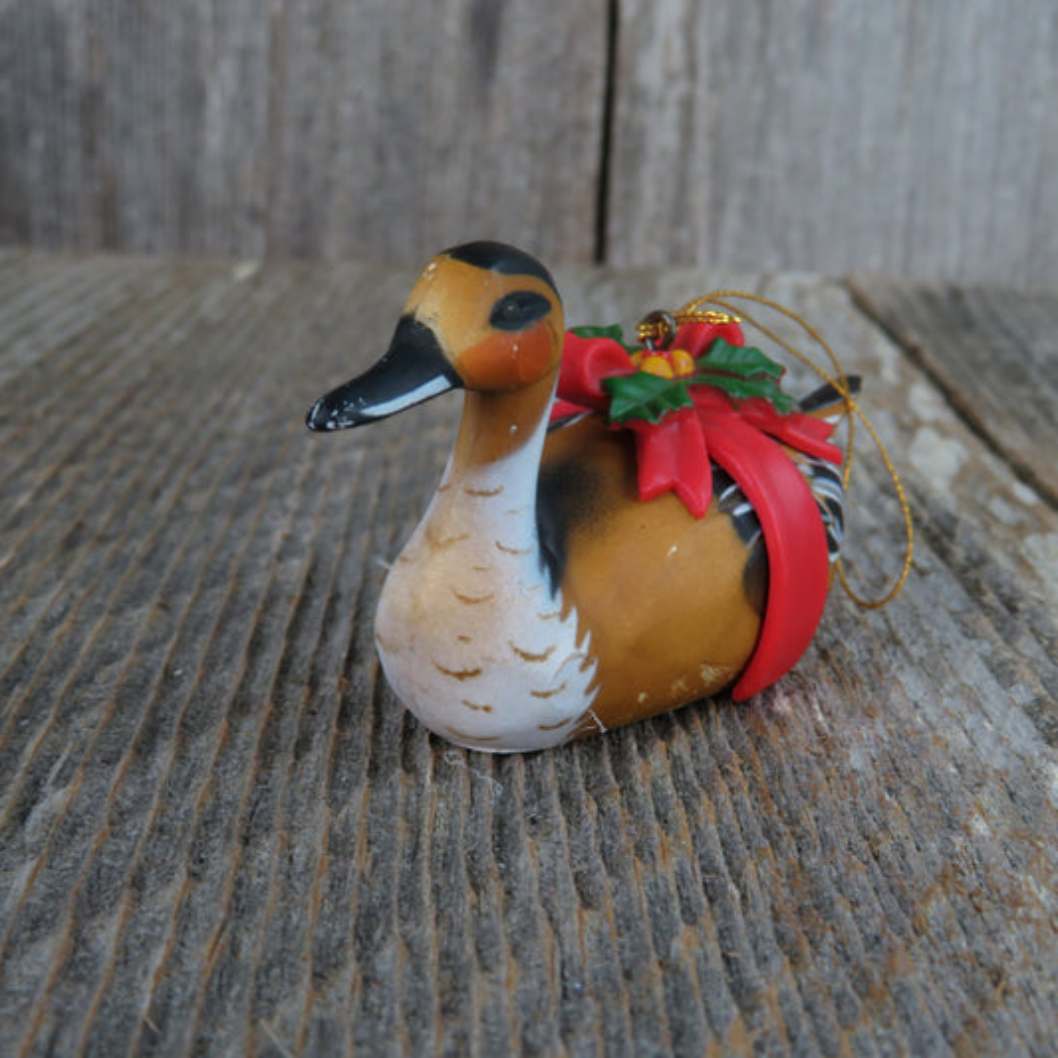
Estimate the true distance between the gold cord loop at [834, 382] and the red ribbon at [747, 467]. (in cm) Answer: 2.8 cm
